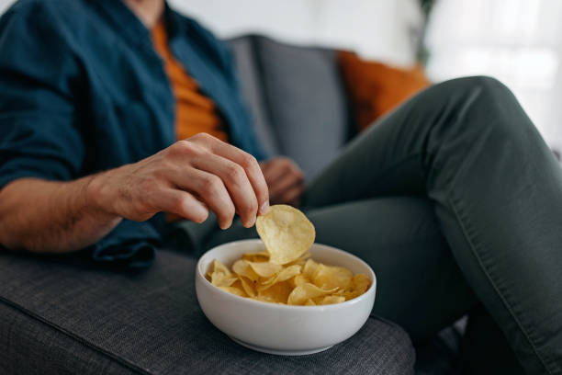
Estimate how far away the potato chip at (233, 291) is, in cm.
50.9
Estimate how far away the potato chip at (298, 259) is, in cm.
60.5
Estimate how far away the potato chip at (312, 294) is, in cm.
49.1
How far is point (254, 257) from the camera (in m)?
0.603
